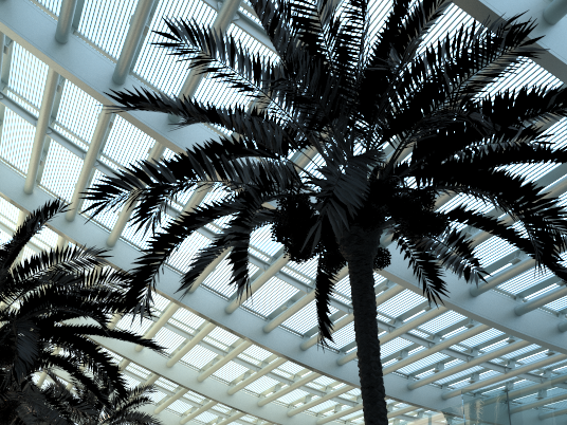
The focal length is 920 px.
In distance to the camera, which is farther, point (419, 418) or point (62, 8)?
point (62, 8)

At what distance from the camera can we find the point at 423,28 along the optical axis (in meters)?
10.1

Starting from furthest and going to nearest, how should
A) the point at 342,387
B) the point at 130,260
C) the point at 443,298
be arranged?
the point at 342,387 → the point at 130,260 → the point at 443,298

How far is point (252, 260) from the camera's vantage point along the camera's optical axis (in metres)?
18.5

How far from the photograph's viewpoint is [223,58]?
28.4ft

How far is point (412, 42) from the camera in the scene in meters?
7.95

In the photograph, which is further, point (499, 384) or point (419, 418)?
point (499, 384)

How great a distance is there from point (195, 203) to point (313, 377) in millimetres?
7416

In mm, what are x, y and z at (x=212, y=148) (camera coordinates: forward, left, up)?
(9948, 713, 609)

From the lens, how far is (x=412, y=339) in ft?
62.5

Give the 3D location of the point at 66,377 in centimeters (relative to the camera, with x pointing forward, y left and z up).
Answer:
(3132, 733, -548)

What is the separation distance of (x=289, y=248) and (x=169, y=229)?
3.97ft

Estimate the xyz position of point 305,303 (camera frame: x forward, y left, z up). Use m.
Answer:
(18.94, -0.42, -1.81)

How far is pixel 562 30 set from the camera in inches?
409

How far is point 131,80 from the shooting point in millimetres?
15324

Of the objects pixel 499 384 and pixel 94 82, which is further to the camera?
pixel 499 384

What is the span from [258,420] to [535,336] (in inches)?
602

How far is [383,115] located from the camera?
29.4 feet

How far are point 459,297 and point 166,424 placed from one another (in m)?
18.3

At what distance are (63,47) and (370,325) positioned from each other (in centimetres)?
807

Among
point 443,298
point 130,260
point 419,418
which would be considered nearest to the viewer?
point 419,418

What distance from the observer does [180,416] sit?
32197 mm

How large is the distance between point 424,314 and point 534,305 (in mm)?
2467
